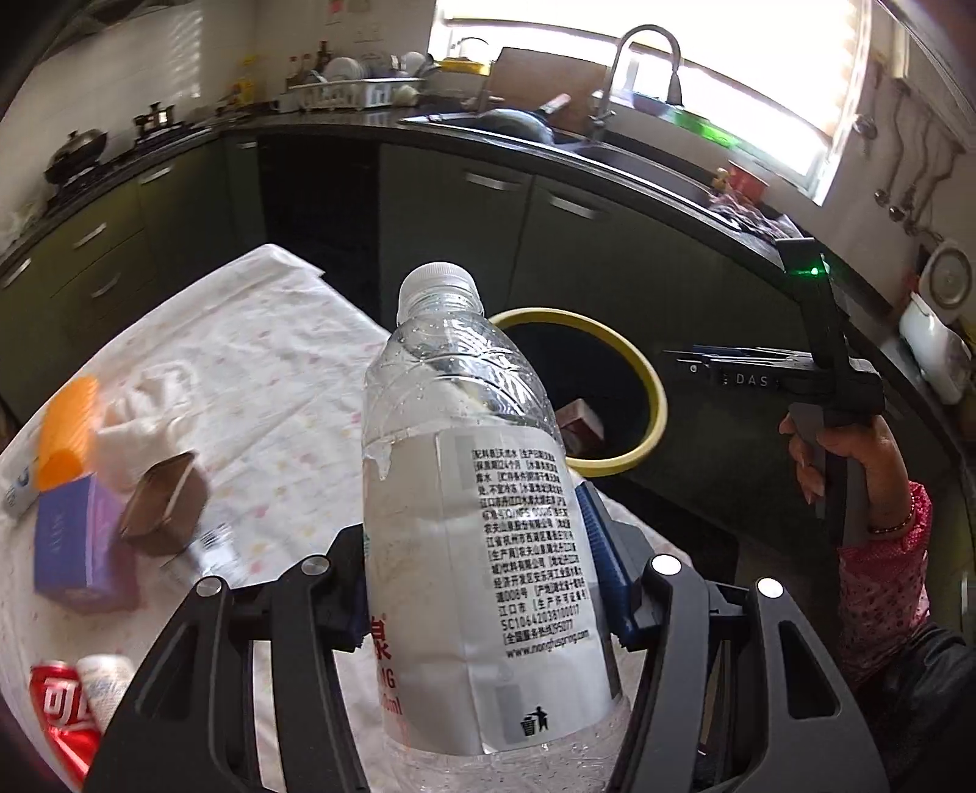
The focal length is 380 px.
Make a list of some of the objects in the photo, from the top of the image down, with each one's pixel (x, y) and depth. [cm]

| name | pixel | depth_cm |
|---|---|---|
| black trash can | [574, 356] | 48.8 |
| white cloth | [280, 360] | 29.0 |
| brown box | [581, 430] | 46.2 |
| clear plastic wrapper | [212, 551] | 15.8 |

